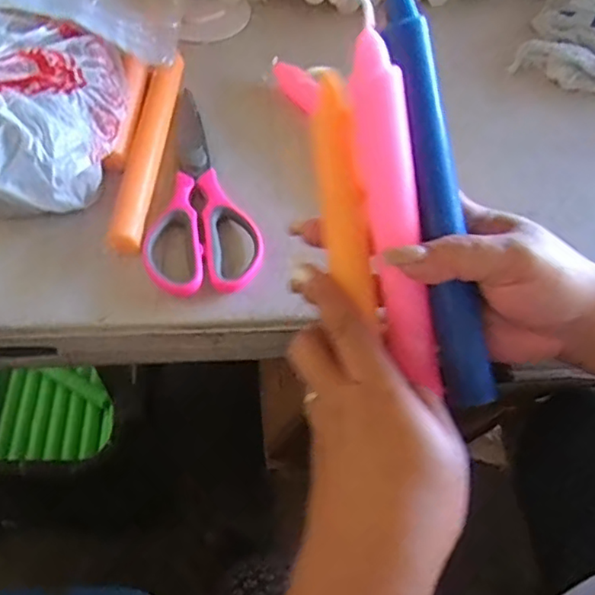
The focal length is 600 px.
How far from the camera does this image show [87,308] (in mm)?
387

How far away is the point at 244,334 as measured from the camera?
1.283 feet

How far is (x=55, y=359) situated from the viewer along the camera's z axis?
40.2cm

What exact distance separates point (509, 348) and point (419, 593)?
131 millimetres

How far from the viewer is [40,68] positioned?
410 millimetres

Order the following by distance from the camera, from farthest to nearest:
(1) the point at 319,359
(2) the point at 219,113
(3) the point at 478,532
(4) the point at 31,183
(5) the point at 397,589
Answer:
(3) the point at 478,532, (2) the point at 219,113, (4) the point at 31,183, (1) the point at 319,359, (5) the point at 397,589

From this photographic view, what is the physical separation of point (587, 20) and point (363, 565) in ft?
1.738

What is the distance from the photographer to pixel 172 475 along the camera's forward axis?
3.109 ft

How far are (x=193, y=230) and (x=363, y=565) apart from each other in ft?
0.800

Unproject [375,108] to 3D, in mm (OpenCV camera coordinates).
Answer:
(36, -87, 276)

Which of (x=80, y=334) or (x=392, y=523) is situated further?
(x=80, y=334)

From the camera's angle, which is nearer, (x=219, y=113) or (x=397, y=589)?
(x=397, y=589)

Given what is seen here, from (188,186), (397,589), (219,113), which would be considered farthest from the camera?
(219,113)

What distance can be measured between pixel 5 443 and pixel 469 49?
30.19 inches

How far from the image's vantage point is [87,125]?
0.416 metres

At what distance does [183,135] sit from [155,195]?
0.064 meters

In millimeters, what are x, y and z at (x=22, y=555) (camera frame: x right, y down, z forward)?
(-403, 377, 883)

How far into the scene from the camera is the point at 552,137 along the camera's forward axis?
0.476 m

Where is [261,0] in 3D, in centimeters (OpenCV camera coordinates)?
(-3.5, -28.9, 57.6)

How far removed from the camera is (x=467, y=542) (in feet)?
3.101

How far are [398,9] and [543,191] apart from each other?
8.60 inches

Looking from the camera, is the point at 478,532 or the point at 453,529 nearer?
the point at 453,529

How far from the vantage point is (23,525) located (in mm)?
881
